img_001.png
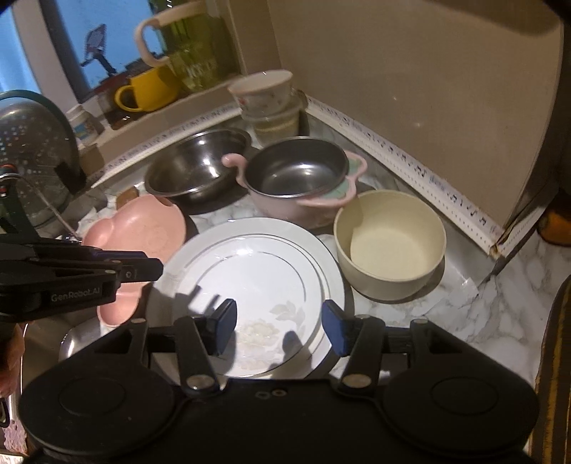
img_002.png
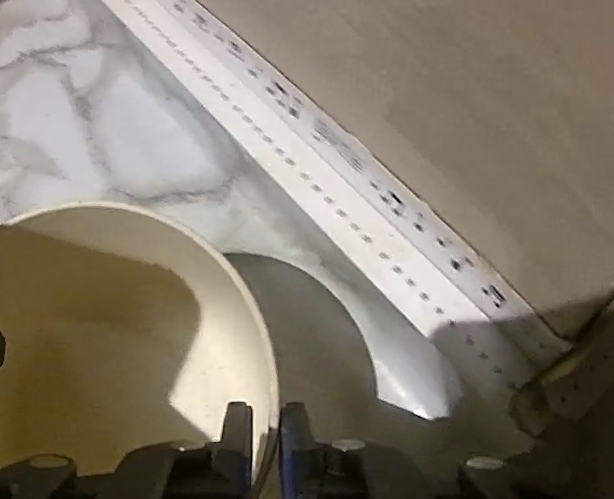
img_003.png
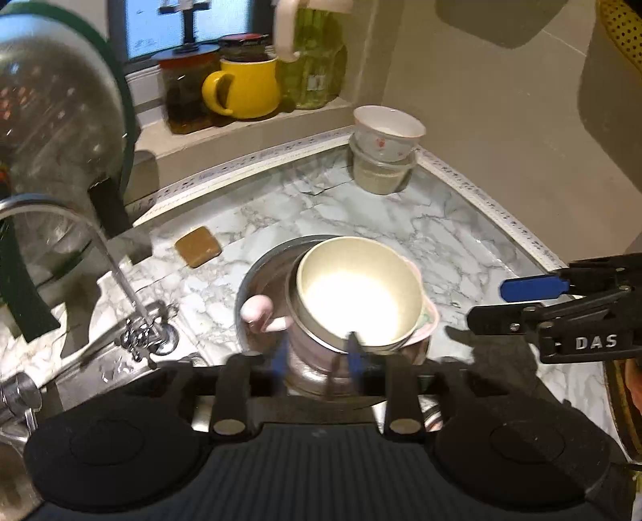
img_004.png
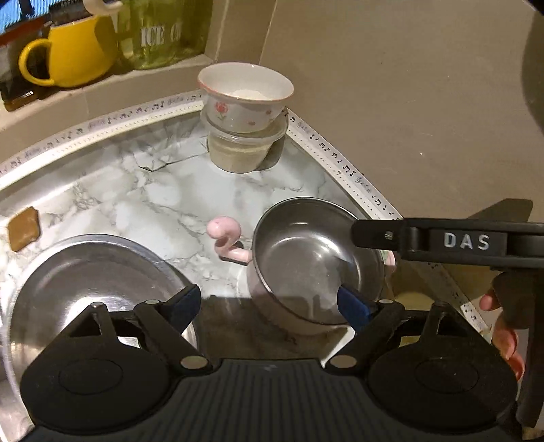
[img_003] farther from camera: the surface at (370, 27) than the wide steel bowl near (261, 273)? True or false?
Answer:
true
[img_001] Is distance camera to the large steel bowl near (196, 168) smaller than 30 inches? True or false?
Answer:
true
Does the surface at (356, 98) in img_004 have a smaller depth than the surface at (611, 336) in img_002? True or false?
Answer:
false
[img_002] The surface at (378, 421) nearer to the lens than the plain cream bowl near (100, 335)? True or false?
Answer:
false
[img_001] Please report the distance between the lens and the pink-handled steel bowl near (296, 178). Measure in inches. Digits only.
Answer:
13.8
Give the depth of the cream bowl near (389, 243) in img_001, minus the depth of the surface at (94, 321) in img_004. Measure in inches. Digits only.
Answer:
8.7
